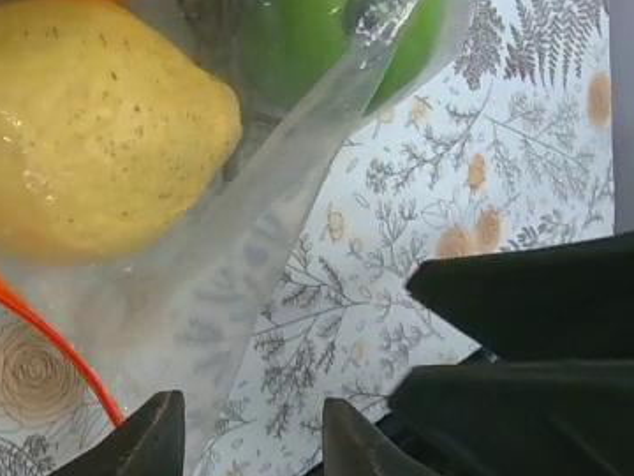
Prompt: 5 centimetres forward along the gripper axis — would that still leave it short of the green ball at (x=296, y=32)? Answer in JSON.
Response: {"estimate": true}

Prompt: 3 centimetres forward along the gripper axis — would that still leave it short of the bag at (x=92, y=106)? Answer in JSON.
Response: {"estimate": true}

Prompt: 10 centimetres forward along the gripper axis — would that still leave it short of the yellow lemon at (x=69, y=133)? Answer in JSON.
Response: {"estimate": false}

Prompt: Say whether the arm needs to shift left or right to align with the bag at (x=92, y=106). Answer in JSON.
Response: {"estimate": "left"}

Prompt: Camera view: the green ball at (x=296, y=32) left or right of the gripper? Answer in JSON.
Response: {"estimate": "right"}

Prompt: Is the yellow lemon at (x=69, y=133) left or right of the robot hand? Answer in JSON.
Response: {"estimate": "left"}

